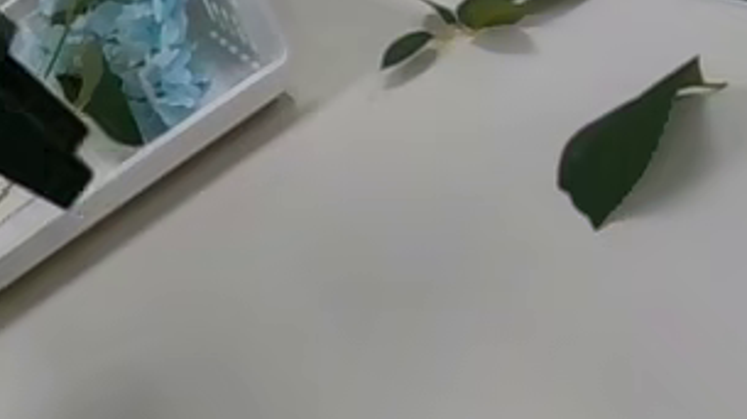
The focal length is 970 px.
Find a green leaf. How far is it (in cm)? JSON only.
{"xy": [608, 158], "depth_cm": 49.1}
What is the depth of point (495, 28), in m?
0.658
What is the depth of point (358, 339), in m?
0.505
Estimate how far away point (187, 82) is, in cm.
75.6
